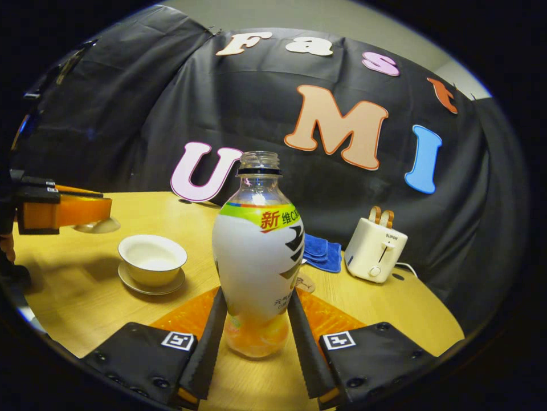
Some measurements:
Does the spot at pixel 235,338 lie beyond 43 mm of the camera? yep
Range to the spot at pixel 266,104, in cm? Around 61.9 cm.
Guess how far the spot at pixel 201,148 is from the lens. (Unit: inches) Roughly 27.2 in from the viewpoint.
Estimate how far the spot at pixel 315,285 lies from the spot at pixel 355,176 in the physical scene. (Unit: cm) It comes to 41.6 cm.
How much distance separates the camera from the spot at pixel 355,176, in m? I'd say 0.559 m.
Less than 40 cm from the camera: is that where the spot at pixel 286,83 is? nope
